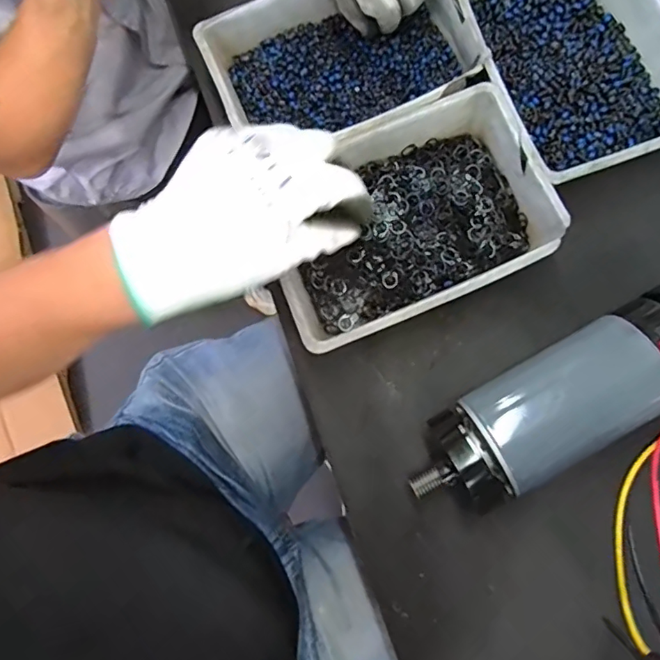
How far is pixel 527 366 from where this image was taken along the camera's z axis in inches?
13.73

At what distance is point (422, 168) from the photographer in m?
0.406

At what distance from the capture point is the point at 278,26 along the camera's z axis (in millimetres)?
435

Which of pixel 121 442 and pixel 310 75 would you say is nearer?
pixel 310 75

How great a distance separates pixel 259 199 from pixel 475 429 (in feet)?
0.666

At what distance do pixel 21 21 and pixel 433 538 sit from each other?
1.622ft

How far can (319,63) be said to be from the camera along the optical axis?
0.439 metres

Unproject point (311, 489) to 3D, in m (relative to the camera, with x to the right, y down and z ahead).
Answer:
(-0.023, 0.199, 0.658)

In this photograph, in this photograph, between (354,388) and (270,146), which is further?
(354,388)

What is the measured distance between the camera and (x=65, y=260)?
0.998ft

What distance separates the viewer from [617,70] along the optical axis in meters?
0.409

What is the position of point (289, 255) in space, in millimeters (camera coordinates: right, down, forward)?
(-24, -45, 313)

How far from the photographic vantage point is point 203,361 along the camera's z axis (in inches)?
23.56

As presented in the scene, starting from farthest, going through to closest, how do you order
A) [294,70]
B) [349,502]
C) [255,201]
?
[294,70], [349,502], [255,201]

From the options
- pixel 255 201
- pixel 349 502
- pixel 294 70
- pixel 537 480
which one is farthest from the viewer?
pixel 294 70

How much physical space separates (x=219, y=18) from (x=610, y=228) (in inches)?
14.31

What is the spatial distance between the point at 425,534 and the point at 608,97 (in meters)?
0.374

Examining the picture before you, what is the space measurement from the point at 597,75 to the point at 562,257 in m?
0.158

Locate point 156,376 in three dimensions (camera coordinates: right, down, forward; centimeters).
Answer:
(-19.7, 5.3, 59.8)

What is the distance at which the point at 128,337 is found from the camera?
0.753 m

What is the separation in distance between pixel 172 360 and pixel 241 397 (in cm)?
11.7

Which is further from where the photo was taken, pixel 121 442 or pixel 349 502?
pixel 121 442

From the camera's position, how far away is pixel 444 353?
0.400 meters
